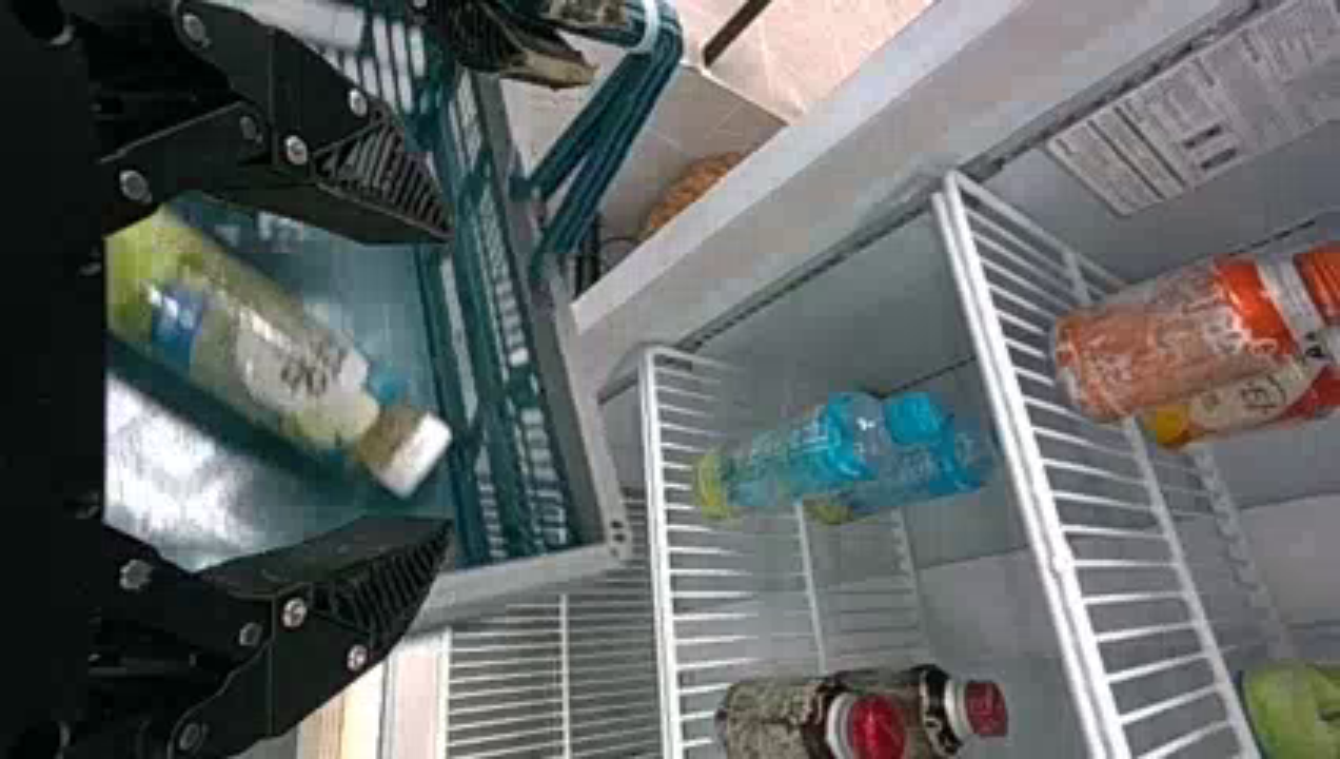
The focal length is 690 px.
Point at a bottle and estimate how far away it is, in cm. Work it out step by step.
Pixel: (1202, 327)
Edge pixels: (1186, 271), (1221, 383)
Span in the image = √((1221 − 1186)² + (383 − 271)²) = 117 px
True span ≈ 5.9 cm
Depth = focal length × true span ÷ span in the image = 690 × 5.9 ÷ 117 = 34.8 cm
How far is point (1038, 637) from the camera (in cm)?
61.9
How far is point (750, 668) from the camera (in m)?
0.56
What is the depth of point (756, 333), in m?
0.60
